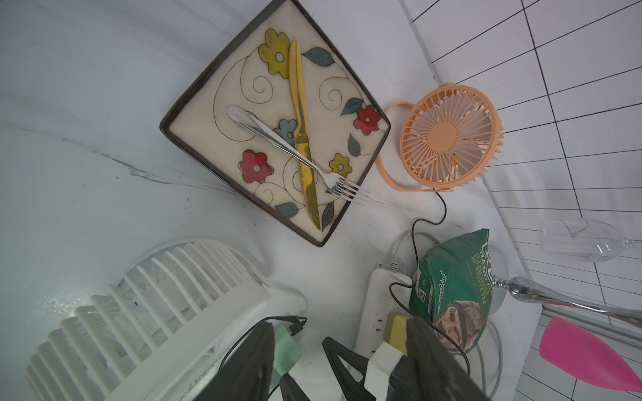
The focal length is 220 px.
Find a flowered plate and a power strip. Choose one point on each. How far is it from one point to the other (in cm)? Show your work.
Flowered plate: pixel (194, 122), depth ~ 22.0 cm
Power strip: pixel (377, 302), depth ~ 33.7 cm
Difference across the image ~ 29.8 cm
Depth difference = 33.7 - 22.0 = 11.7 cm
Straight-line distance = sqrt(difference across the image**2 + depth difference**2) = sqrt(29.8**2 + 11.7**2) = 32.0 cm
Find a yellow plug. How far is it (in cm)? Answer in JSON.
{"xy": [395, 326], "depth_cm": 32.0}
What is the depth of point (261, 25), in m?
0.254
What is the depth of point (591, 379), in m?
0.360
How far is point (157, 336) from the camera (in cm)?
12.4
